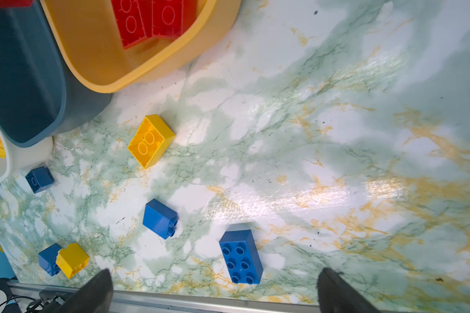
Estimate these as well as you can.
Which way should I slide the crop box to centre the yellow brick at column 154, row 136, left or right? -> Left
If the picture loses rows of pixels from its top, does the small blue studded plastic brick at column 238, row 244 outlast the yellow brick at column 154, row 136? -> Yes
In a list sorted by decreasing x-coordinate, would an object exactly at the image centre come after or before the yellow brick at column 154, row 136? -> Before
